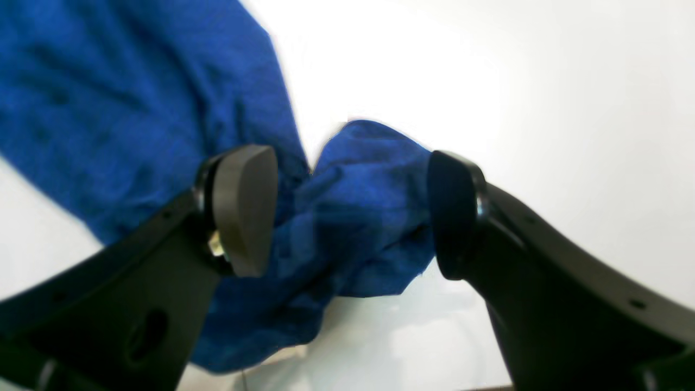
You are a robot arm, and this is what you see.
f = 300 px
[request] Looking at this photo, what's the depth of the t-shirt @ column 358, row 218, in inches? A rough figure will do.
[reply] 7 in or so.
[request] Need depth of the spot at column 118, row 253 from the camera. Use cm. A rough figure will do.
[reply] 6 cm, roughly.
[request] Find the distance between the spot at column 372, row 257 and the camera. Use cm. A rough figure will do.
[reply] Maybe 18 cm.
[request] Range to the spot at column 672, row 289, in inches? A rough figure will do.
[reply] Maybe 9 in.
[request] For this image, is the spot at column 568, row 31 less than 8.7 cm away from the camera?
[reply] Nope
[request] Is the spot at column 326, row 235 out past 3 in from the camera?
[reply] Yep
